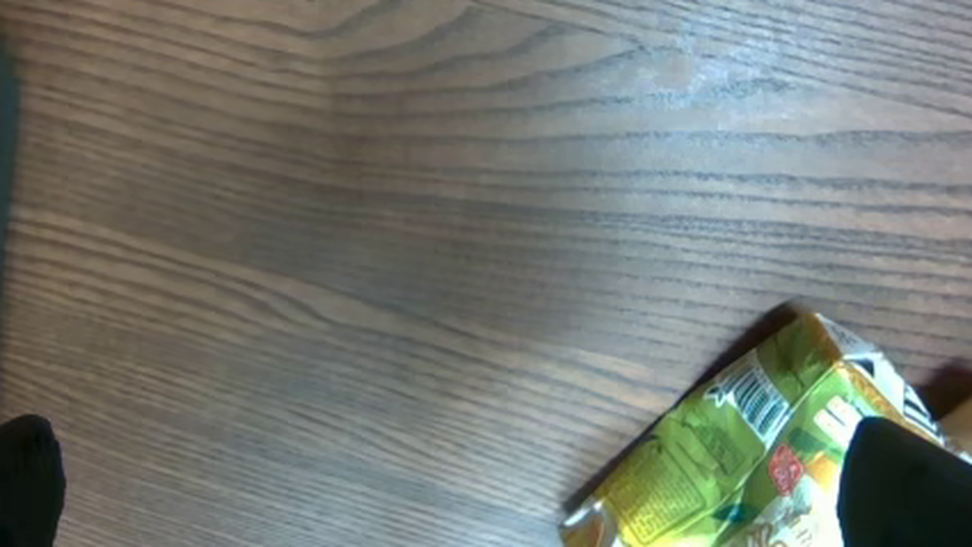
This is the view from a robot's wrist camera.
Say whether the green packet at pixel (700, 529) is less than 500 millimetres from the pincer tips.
Yes

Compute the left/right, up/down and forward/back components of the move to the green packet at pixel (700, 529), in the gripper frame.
Right 92 millimetres, then down 144 millimetres, then forward 109 millimetres

